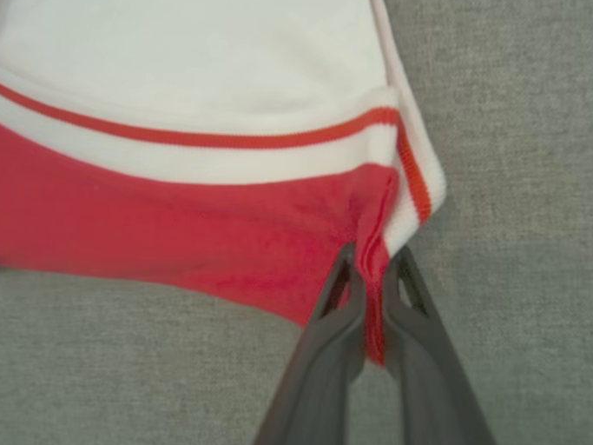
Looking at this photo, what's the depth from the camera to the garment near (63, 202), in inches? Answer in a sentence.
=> The garment near (63, 202) sits about 5.9 inches away.
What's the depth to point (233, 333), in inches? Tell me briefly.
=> About 5.3 inches.
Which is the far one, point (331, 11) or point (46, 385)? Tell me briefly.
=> Point (46, 385), I'd say.
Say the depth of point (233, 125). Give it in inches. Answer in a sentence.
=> Its depth is about 5.0 inches.
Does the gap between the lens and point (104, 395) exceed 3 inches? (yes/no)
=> yes
